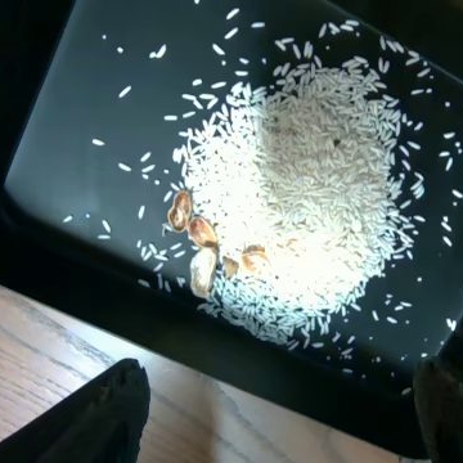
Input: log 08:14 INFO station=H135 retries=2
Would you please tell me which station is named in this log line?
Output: H135
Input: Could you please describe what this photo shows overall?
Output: A black tray sits on a light wood-grain surface, holding a bright pile of white, rice-like grains with many loose grains scattered around. A few brown, shell-like pieces lie at the edge of the pile. Dark gripper parts are visible in the lower corners.
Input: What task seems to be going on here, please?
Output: Possibly picking brown pieces out of the grains
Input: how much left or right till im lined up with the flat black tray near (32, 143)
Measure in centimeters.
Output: Left: 11.8 cm.
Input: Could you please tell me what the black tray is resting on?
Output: A light wood-grain surface
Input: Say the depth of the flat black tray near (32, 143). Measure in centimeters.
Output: About 20.1 cm.
